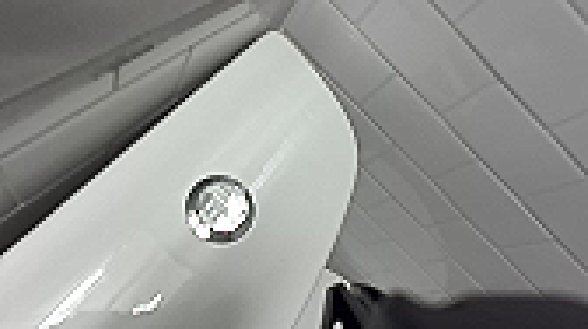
Tell me if the flush button located at (218,201) would slide into a 13cm opening without touching the sides. Reply YES or NO.
YES

How far off is the flush button located at (218,201) from whoever took this picture? [centimeters] Just the number.
28.1

